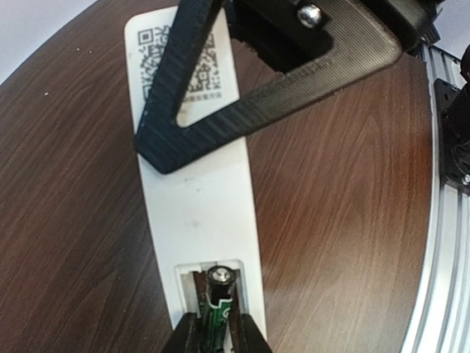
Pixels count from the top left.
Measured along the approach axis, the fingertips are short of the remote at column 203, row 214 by 0.011 m.
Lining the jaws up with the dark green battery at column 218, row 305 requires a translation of 0.000 m to the right and 0.013 m up.
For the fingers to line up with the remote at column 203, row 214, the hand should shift 0.005 m to the left.
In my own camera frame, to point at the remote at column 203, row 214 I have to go up.
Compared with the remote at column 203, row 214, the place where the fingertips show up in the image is lower.
